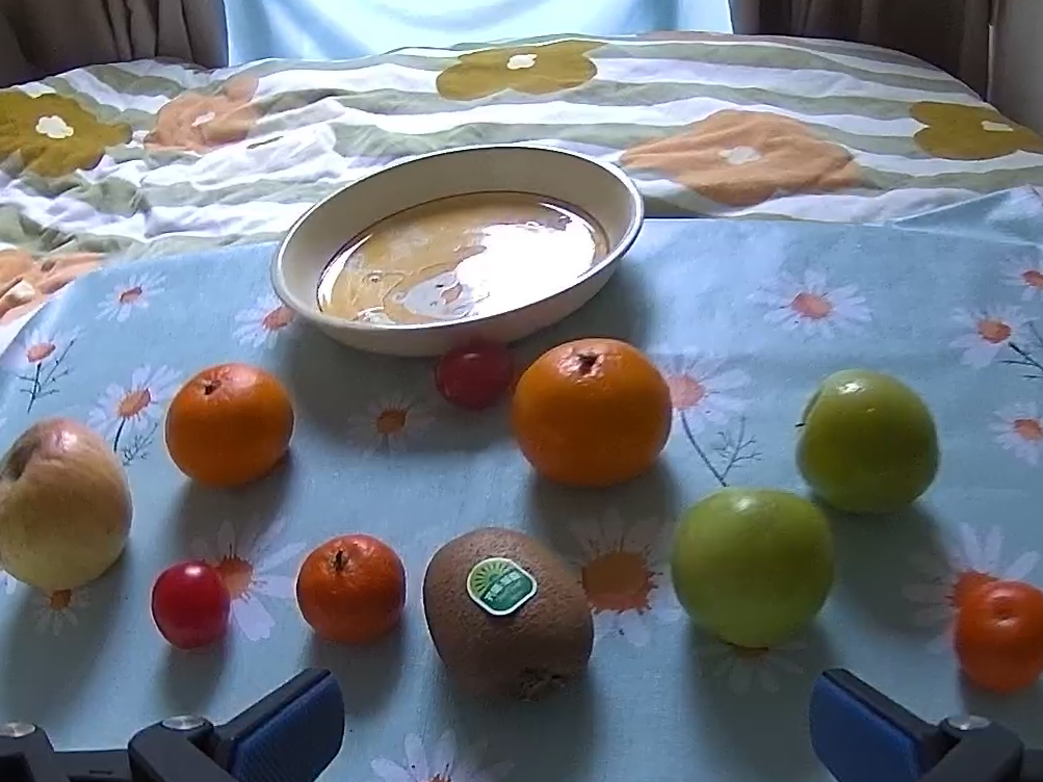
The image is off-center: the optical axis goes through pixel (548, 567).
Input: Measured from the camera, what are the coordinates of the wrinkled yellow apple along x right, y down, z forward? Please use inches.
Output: [-8.0, 0.4, 10.1]
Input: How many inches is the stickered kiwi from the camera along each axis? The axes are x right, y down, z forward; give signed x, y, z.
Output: [-0.7, 1.4, 9.0]
